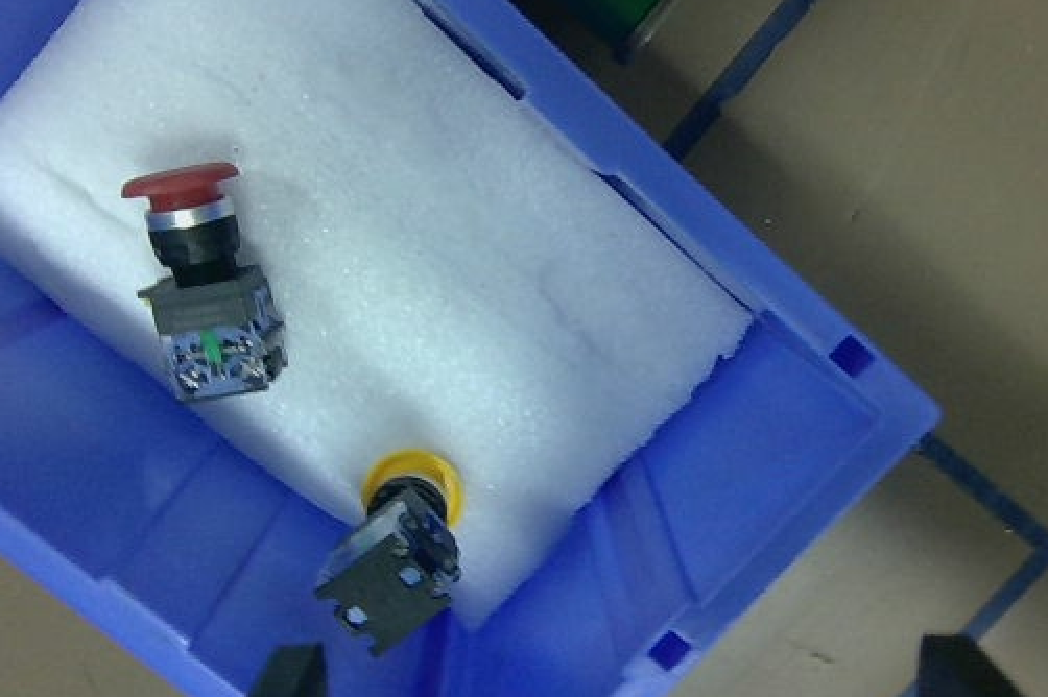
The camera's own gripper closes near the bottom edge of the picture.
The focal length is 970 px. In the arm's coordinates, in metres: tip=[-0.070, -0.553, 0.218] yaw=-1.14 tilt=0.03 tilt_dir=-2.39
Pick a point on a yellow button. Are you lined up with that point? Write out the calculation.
Yellow button: pixel (395, 560)
Going straight down, the gripper lands at: (571, 392)
Gap right in the picture ≈ -0.057 m
Gap up in the picture ≈ -0.034 m
Picture right, in the arm's axes = (cos(yaw), sin(yaw)) = (cos(-1.14), sin(-1.14)) = (0.418, -0.909)
Picture up, in the arm's axes = (-sin(yaw), cos(yaw)) = (0.909, 0.418)
Move = gap right * picture right + gap up * picture up = -0.057 * (0.418, -0.909) + (-0.034) * (0.909, 0.418) = (-0.055, 0.038) m
Target = tip + move = (-0.070, -0.553) + (-0.055, 0.038) = (-0.125, -0.515) m
Distance to move = sqrt((-0.055)^2 + 0.038^2) = 0.067 m
Lined up (within 0.02 m)? 0.067 >= 0.02, so no
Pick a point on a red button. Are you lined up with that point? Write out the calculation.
Red button: pixel (197, 282)
Going straight down, the gripper lands at: (571, 392)
Gap right in the picture ≈ -0.128 m
Gap up in the picture ≈ 0.049 m
Picture right, in the arm's axes = (cos(yaw), sin(yaw)) = (cos(-1.14), sin(-1.14)) = (0.418, -0.909)
Picture up, in the arm's axes = (-sin(yaw), cos(yaw)) = (0.909, 0.418)
Move = gap right * picture right + gap up * picture up = -0.128 * (0.418, -0.909) + 0.049 * (0.909, 0.418) = (-0.009, 0.137) m
Target = tip + move = (-0.070, -0.553) + (-0.009, 0.137) = (-0.079, -0.416) m
Distance to move = sqrt((-0.009)^2 + 0.137^2) = 0.137 m
Lined up (within 0.02 m)? 0.137 >= 0.02, so no
